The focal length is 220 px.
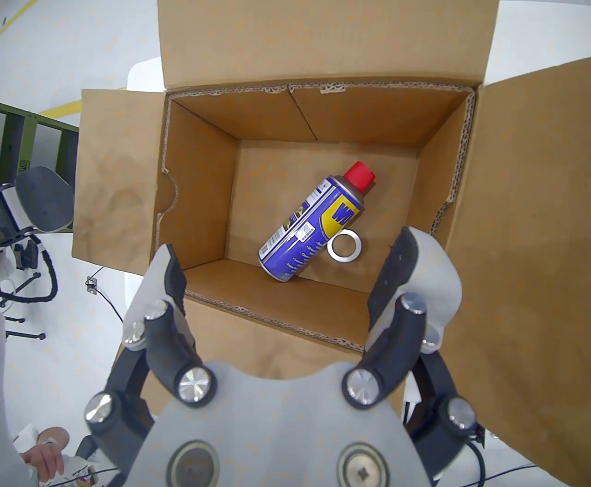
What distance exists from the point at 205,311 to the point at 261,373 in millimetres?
89

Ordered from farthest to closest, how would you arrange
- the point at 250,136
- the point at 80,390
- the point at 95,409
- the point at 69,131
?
the point at 80,390
the point at 69,131
the point at 250,136
the point at 95,409

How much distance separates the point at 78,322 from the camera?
1.586 metres

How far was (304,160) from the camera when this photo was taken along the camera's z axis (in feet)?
1.155

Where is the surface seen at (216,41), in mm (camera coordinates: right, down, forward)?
(-68, -190, 205)

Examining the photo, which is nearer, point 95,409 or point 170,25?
point 95,409

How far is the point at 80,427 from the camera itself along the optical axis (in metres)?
1.614

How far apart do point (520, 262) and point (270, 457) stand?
0.168 meters

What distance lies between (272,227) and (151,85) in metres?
0.412

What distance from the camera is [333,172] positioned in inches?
13.30

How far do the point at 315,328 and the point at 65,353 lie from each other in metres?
2.484

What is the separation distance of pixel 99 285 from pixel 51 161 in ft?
2.847

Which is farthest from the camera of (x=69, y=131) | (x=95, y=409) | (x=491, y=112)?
(x=69, y=131)

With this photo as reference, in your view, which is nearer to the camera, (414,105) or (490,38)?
(490,38)

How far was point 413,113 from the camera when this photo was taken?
0.207 m

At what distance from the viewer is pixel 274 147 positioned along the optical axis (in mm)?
367

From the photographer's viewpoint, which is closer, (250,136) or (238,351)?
(238,351)

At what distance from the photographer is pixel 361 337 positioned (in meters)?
0.210

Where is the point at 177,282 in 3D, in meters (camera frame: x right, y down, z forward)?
(-0.051, 0.022, 0.102)

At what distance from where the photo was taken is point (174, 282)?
0.098 metres

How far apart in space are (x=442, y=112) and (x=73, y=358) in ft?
8.438

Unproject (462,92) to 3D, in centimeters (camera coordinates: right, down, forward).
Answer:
(13.7, -11.1, 15.7)

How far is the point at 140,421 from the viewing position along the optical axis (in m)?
0.060
